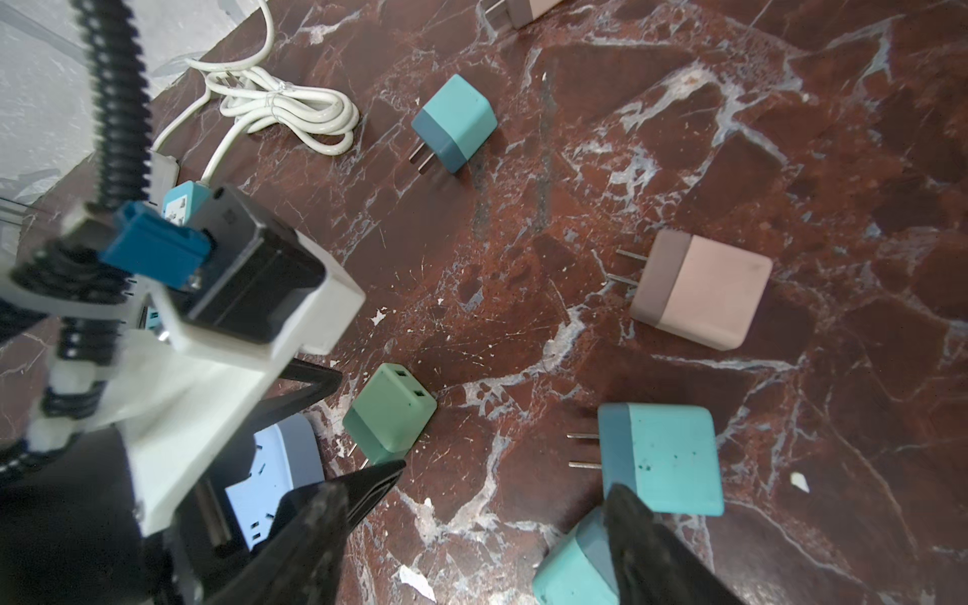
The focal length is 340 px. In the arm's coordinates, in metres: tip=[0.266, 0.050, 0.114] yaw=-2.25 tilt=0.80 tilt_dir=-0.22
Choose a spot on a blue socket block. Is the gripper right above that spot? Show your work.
Blue socket block: at (278, 472)
Going straight down, the gripper lands at: (548, 444)
Error right in the image ≈ -0.171 m
Error up in the image ≈ -0.020 m
Image right, in the arm's axes = (cos(yaw), sin(yaw)) = (cos(-2.25), sin(-2.25)) = (-0.628, -0.778)
Image up, in the arm's axes = (-sin(yaw), cos(yaw)) = (0.778, -0.628)
Move = error right × image right + error up × image up = -0.171 × (-0.628, -0.778) + (-0.020) × (0.778, -0.628) = (0.092, 0.146) m
Target = tip + move = (0.266, 0.050) + (0.092, 0.146) = (0.358, 0.196) m
Distance to move = √(0.092² + 0.146²) = 0.173 m
Lined up (within 0.02 m)? 0.173 ≥ 0.02, so no
